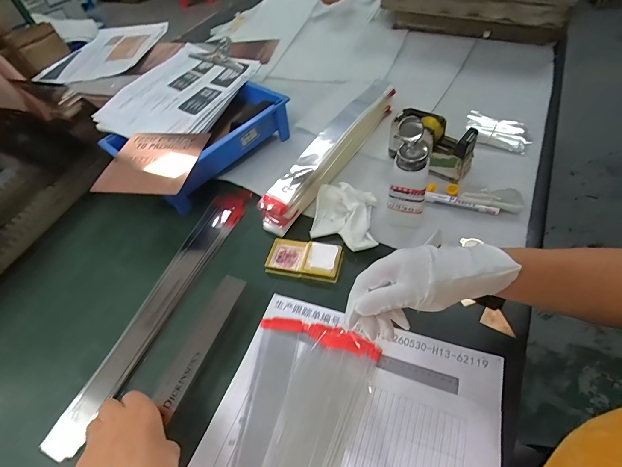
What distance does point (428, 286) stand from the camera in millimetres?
295

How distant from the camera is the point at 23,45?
193.9 cm

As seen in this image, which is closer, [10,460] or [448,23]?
[10,460]

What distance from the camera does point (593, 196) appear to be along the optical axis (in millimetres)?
1345

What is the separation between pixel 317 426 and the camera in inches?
14.32

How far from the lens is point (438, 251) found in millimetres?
314

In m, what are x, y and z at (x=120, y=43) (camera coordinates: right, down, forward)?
(-0.511, -0.509, 0.912)

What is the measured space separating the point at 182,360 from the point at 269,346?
0.347ft

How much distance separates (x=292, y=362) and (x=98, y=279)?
0.349 meters

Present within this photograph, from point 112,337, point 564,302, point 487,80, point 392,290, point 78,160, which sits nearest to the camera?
point 392,290

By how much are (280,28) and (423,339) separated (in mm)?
1150

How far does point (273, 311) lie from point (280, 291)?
0.097ft

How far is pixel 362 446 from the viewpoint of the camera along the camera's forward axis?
353mm

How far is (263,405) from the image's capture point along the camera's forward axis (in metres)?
0.381

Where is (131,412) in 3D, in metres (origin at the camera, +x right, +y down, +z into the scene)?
(-0.165, 0.164, 0.313)

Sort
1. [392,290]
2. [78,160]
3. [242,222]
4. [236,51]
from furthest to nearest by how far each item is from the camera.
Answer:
1. [236,51]
2. [78,160]
3. [242,222]
4. [392,290]

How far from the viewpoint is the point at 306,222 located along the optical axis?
0.554 m

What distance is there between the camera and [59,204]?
0.605m

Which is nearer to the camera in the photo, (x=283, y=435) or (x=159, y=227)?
(x=283, y=435)

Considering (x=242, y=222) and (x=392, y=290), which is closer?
(x=392, y=290)

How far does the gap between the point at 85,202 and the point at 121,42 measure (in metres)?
0.558

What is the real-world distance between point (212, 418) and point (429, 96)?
3.018ft

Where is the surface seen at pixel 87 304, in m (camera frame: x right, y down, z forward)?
(-0.338, 0.107, 0.515)
